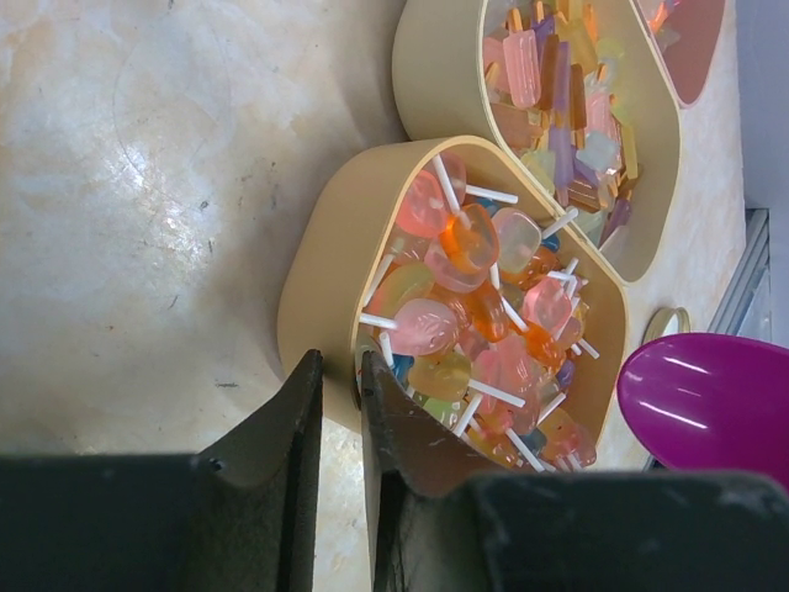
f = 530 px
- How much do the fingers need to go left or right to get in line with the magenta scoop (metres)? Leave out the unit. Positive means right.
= 0.148
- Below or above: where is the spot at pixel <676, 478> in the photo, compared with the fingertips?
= below
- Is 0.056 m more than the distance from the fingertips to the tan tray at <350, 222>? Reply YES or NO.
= YES
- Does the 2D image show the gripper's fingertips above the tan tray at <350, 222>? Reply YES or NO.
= NO
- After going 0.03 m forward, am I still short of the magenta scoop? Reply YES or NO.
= NO
